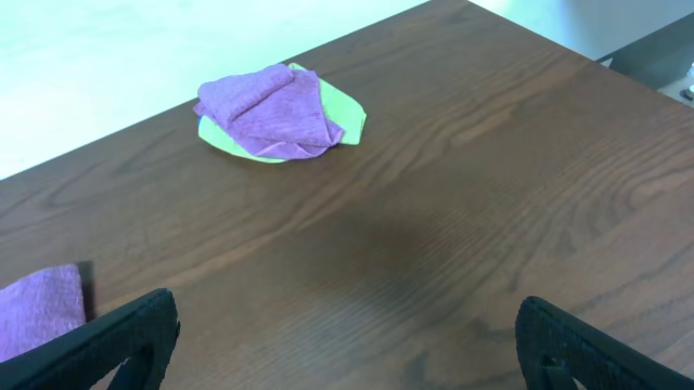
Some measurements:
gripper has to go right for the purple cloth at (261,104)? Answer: no
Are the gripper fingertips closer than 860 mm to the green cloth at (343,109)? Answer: yes
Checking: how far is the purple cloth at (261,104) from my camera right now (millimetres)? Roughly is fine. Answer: 453
